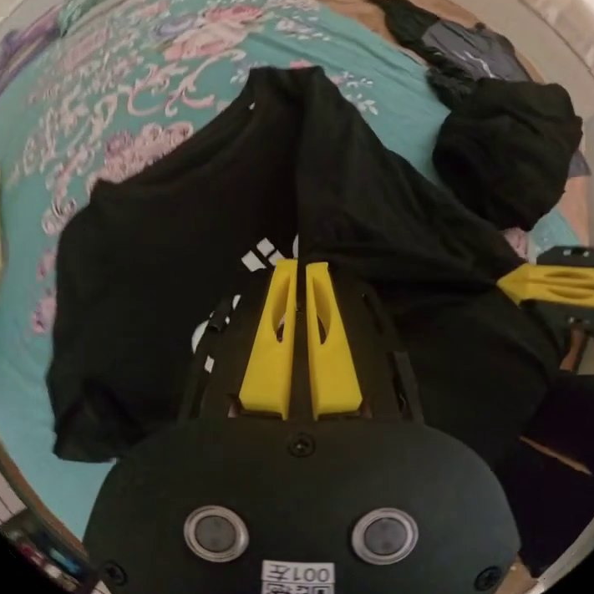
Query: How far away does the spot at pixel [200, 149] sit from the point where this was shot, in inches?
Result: 8.6in or so.
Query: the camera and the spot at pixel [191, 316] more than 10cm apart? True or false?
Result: true
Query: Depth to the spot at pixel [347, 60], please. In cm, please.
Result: That's 25.4cm.
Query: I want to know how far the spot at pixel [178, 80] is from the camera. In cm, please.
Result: It's 23.0cm away.
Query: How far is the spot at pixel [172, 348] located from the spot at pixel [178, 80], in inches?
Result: Somewhere around 14.8in.
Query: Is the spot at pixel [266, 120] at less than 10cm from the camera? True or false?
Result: false
